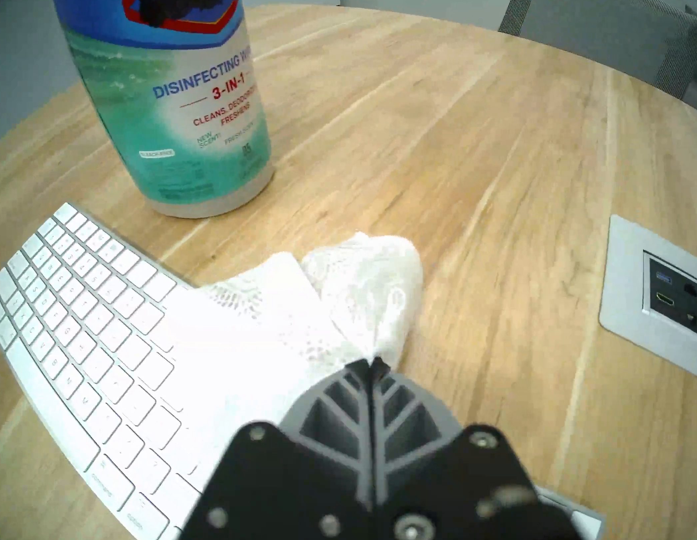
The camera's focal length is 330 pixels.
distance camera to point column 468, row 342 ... 17 cm.
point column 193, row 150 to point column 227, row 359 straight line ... 13 cm.
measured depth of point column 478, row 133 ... 31 cm.
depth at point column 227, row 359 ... 16 cm.
